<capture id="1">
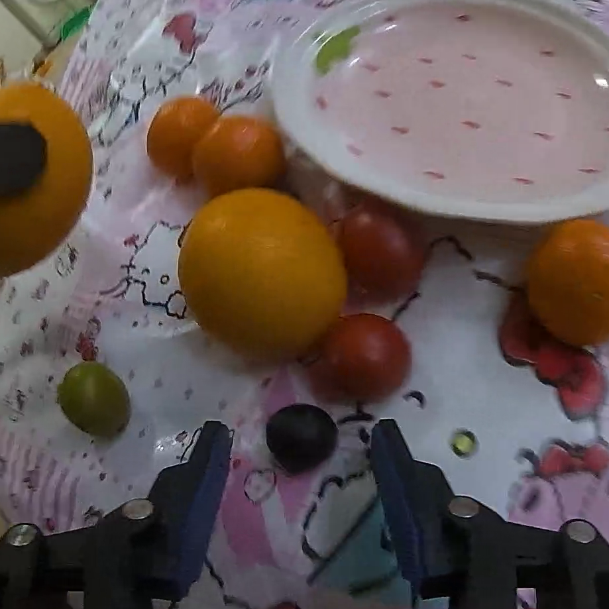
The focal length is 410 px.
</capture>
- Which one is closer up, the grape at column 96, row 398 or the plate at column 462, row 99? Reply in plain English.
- Depth-wise, of the grape at column 96, row 398 and the plate at column 462, row 99, the nearer is the grape.
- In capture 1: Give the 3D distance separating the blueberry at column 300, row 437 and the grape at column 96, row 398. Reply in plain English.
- From the blueberry at column 300, row 437 to the grape at column 96, row 398 it is 3.3 inches.
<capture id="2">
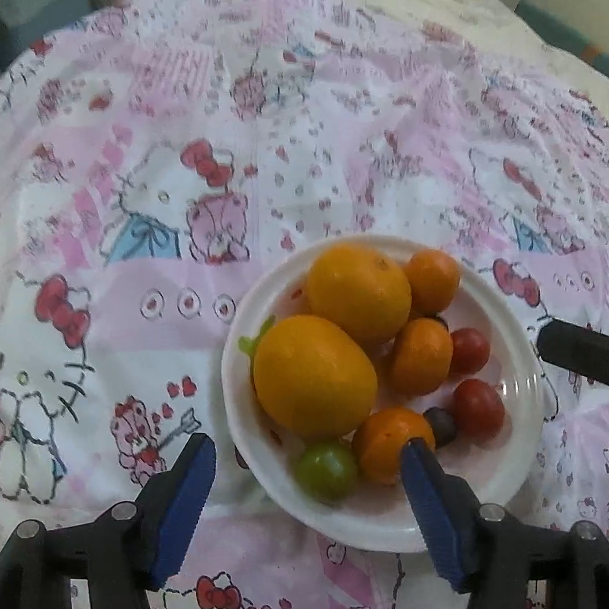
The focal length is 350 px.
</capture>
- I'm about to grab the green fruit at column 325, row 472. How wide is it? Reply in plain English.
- Measured across, the green fruit at column 325, row 472 comes to 1.2 inches.
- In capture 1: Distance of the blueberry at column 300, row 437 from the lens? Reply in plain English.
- Relative to the camera, the blueberry at column 300, row 437 sits at a depth of 5.2 inches.
